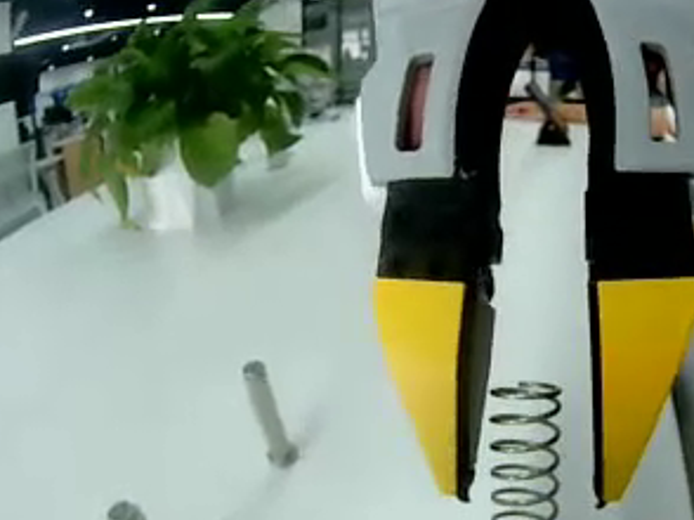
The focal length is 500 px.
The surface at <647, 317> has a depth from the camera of 3.1 inches.
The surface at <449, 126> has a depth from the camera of 4.2 inches.
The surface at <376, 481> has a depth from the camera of 8.9 inches.
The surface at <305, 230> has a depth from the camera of 22.9 inches.
